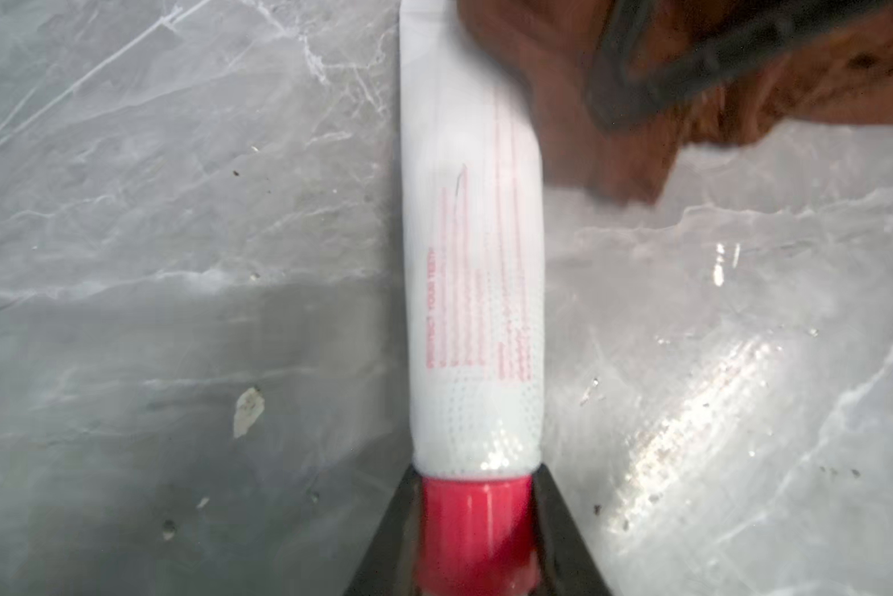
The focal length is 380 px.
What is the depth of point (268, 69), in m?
0.138
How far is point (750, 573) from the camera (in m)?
0.101
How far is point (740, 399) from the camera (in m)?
0.109
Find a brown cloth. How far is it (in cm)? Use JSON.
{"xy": [863, 66], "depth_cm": 11.8}
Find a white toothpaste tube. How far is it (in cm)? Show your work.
Pixel: (473, 182)
Edges: (406, 301), (543, 296)
Span in the image = sqrt((543 - 406)^2 + (301 - 296)^2) = 137 px
Physical span ≈ 3.4 cm
Depth = focal length * physical span / span in the image = 380 * 3.4 / 137 = 9.4 cm
